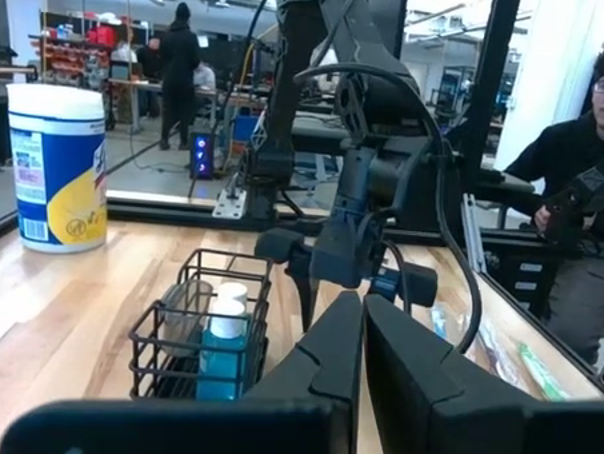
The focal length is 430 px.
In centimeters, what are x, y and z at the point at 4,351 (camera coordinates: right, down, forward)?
(-28.8, 12.1, 42.6)

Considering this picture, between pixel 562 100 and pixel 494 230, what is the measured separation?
302.3 centimetres

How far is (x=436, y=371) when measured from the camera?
6.5 centimetres

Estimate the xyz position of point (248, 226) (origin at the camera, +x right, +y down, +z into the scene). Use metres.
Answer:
(-0.102, -0.001, 0.839)

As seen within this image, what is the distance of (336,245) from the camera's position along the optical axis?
401mm

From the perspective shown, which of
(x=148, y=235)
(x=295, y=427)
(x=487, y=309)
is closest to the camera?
(x=295, y=427)

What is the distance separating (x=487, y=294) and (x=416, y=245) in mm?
214

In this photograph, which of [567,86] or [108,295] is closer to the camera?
[108,295]

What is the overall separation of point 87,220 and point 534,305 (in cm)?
93.0

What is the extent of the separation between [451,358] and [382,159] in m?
0.335

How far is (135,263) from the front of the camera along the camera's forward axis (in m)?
0.641

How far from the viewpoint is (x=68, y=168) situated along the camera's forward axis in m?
0.605

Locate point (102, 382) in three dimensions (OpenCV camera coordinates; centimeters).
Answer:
(-18.4, 14.4, 40.3)

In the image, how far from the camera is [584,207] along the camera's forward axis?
911 millimetres

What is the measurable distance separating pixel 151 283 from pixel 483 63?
2.181 feet

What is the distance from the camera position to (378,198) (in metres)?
0.389

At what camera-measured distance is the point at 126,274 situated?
60.6 cm

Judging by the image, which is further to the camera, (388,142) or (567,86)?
(567,86)

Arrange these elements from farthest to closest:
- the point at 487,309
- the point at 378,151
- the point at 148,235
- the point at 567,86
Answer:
the point at 567,86 > the point at 148,235 > the point at 487,309 > the point at 378,151

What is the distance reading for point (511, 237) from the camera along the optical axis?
954 mm

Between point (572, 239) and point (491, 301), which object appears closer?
point (491, 301)

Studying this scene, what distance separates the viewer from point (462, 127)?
2.648 feet

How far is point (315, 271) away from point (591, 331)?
1.364 meters
